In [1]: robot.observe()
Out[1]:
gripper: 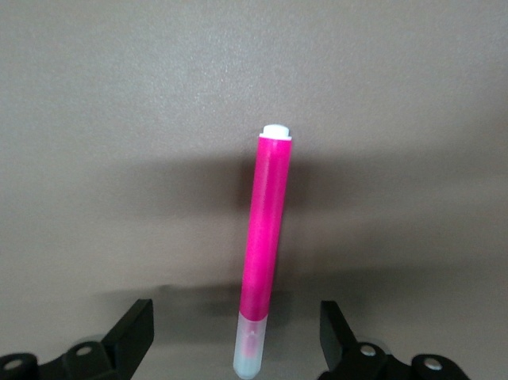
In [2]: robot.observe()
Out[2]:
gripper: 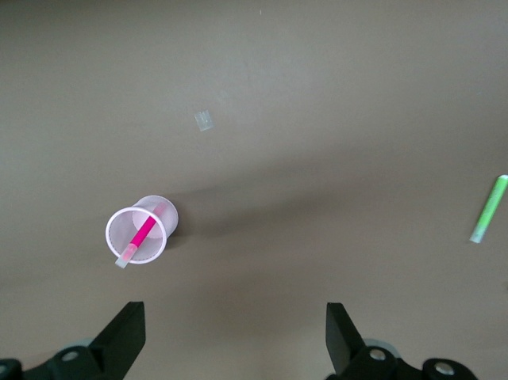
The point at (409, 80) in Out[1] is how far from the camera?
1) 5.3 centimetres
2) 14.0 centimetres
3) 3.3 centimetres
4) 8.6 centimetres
2
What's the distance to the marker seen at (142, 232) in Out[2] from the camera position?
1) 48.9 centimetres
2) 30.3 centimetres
1
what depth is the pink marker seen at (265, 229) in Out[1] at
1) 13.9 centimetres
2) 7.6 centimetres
1
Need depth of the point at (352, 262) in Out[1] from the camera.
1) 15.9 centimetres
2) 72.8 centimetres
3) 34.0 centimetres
1
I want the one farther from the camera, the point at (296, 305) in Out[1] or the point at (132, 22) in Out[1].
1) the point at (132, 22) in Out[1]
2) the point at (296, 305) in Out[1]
2
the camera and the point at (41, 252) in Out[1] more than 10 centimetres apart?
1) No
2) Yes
2
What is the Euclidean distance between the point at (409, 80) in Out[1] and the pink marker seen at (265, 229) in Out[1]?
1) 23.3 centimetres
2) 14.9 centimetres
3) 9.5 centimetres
3
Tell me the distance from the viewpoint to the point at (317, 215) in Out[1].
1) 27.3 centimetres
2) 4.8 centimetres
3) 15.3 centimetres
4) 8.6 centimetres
3
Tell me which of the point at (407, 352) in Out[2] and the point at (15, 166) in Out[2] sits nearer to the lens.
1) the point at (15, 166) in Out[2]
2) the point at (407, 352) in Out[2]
1
